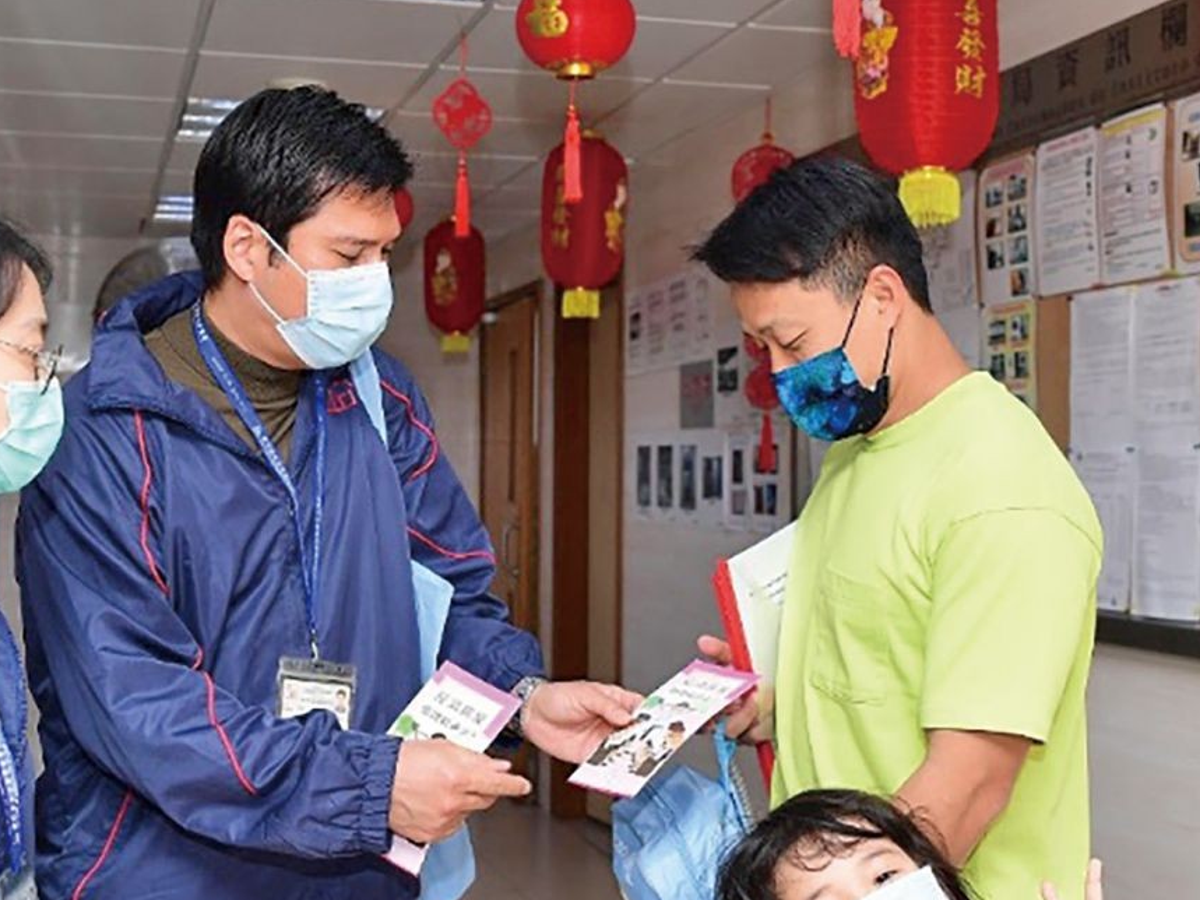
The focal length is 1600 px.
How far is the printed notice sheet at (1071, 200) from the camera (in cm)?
333.2
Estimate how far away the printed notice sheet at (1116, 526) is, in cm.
318.4
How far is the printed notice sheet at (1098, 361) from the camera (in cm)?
322.1
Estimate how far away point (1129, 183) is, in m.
3.129
